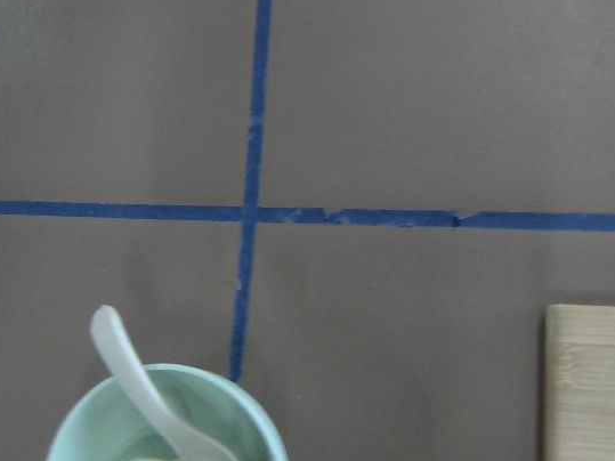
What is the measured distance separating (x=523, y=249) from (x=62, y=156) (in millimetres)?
311

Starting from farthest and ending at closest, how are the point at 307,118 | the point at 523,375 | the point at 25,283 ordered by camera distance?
the point at 25,283, the point at 307,118, the point at 523,375

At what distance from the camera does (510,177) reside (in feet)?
1.00

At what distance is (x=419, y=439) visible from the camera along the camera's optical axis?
0.30m

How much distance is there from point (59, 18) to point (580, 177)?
0.37 m

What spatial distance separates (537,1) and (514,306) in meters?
0.18

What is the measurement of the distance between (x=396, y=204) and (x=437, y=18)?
4.69 inches

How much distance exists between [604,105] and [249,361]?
25.6cm

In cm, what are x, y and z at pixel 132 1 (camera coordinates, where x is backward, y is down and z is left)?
(-37.6, -16.3, 12.5)

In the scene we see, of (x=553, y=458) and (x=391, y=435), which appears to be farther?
(x=391, y=435)

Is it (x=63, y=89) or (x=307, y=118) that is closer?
(x=307, y=118)

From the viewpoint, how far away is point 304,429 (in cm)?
31.3

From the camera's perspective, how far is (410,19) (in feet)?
1.08

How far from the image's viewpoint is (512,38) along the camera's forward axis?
31.3 cm

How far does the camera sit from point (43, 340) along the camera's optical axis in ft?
1.18

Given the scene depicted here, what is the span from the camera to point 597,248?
0.29 m

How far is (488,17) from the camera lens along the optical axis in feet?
1.04

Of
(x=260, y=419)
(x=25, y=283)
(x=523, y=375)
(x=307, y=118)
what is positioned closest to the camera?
(x=260, y=419)

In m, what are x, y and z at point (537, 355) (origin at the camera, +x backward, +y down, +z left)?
(-0.290, 0.069, -0.127)

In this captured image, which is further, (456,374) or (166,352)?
(166,352)

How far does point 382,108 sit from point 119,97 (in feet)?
0.60

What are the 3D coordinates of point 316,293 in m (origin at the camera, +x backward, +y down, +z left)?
(-0.321, 0.039, -0.006)

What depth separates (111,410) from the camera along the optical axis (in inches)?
11.72
